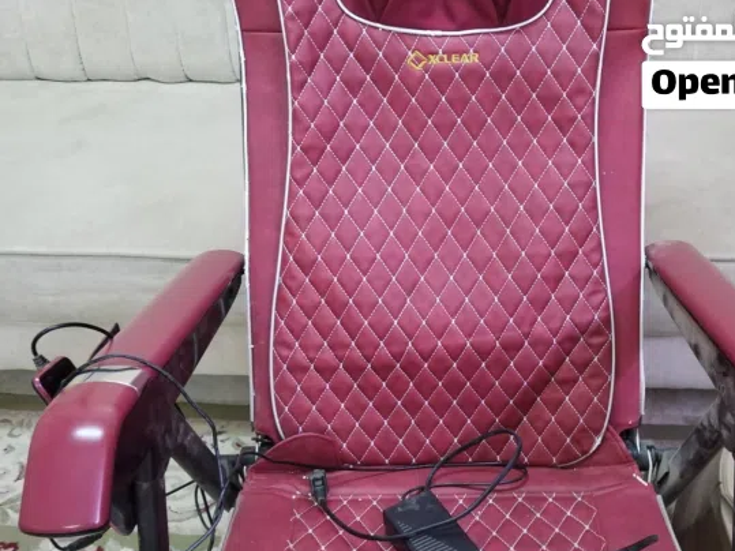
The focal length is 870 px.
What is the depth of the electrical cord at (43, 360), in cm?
78.2
